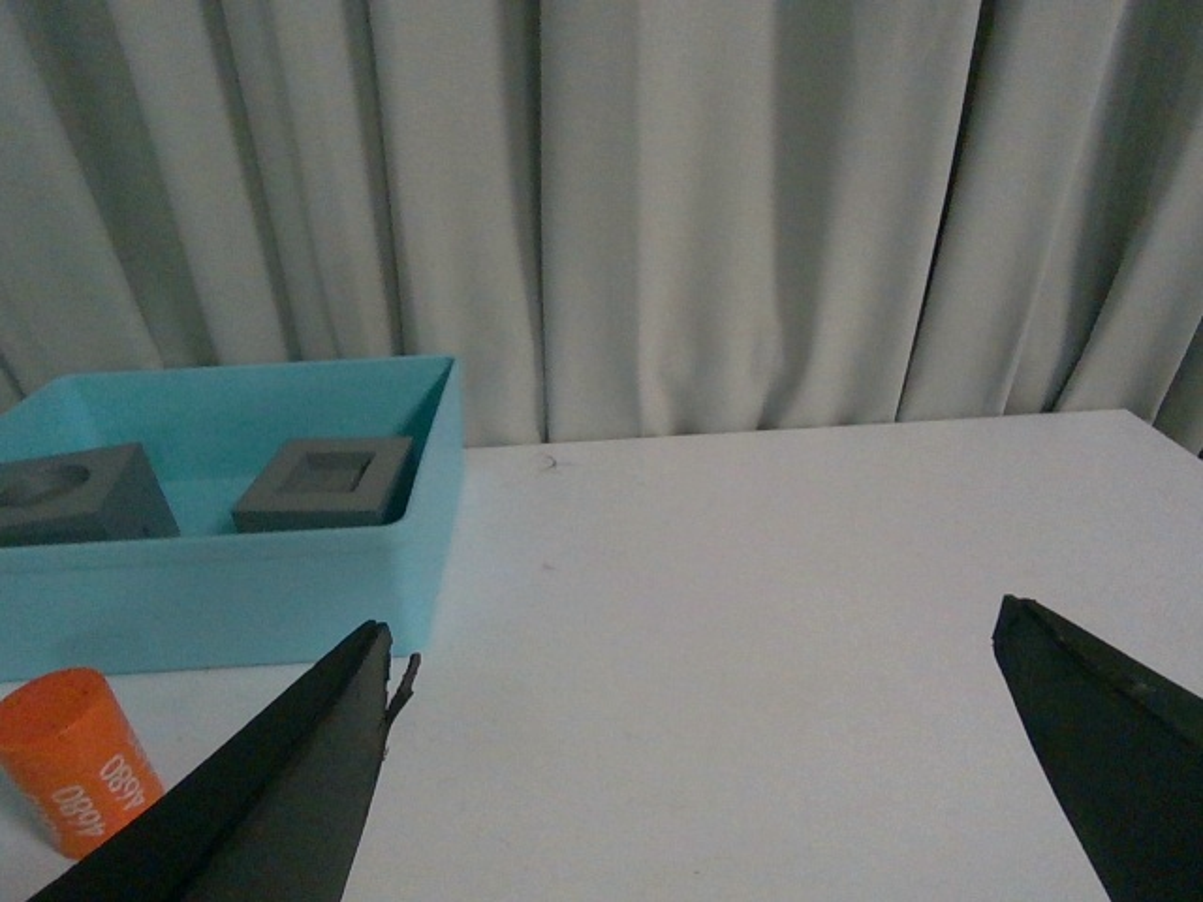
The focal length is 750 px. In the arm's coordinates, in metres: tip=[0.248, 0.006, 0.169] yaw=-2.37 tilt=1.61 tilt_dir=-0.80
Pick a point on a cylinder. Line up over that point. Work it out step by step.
Cylinder: pixel (74, 767)
Going straight down, the gripper lands: below the image
Gap right in the image ≈ -0.245 m
Gap up in the image ≈ 0.146 m
Image right, in the arm's axes = (cos(yaw), sin(yaw)) = (cos(-2.37), sin(-2.37)) = (-0.717, -0.697)
Image up, in the arm's axes = (-sin(yaw), cos(yaw)) = (0.697, -0.717)
Move = gap right · image right + gap up · image up = -0.245 · (-0.717, -0.697) + 0.146 · (0.697, -0.717) = (0.277, 0.066) m
Target = tip + move = (0.248, 0.006) + (0.277, 0.066) = (0.525, 0.072) m
Distance to move = √(0.277² + 0.066²) = 0.285 m
Lined up before moving (within 0.02 m)? 0.285 ≥ 0.02, so no
